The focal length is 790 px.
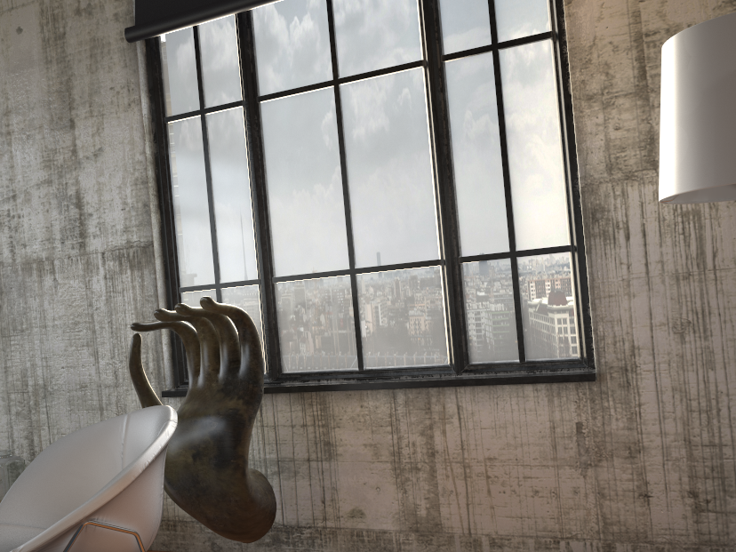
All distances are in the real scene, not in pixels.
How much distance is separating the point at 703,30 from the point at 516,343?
174cm

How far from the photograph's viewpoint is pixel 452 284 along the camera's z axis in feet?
13.2

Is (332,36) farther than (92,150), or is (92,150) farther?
(92,150)

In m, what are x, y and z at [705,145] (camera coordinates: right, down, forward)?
(1.14, -0.44, 2.68)

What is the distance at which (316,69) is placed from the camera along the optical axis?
439 cm

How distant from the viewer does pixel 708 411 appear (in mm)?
3470

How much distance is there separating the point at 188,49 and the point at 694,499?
144 inches

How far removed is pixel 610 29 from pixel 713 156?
1230 millimetres

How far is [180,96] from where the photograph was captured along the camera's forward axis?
15.7 feet

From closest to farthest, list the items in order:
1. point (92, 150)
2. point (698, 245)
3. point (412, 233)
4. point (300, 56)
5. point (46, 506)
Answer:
1. point (46, 506)
2. point (698, 245)
3. point (412, 233)
4. point (300, 56)
5. point (92, 150)

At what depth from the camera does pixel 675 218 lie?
353 cm

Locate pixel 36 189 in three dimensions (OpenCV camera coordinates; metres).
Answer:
(-2.16, -0.56, 5.12)

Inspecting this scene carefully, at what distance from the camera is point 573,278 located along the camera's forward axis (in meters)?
3.80

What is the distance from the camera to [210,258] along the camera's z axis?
15.4 ft

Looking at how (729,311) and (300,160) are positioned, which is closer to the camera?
(729,311)

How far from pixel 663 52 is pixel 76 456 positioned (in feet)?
9.48

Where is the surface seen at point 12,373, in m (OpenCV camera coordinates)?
(-2.37, 0.65, 5.23)

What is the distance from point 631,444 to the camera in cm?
360

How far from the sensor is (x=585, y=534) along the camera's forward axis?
3.69 m

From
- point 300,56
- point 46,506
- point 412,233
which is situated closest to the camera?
point 46,506

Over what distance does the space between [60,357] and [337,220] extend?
211cm

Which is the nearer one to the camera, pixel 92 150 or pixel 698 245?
pixel 698 245

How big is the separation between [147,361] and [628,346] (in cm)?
279
